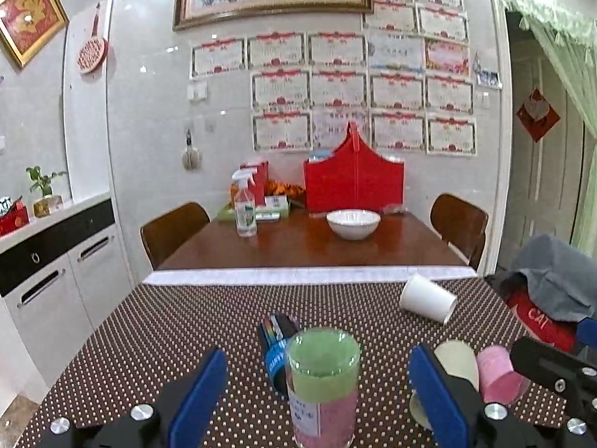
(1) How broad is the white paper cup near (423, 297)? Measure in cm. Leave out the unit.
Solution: 5.9
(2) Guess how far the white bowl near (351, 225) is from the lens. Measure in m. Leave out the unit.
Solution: 0.889
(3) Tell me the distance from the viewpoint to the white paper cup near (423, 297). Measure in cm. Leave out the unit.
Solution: 50.2
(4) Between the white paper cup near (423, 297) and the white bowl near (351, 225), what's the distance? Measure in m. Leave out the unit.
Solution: 0.432
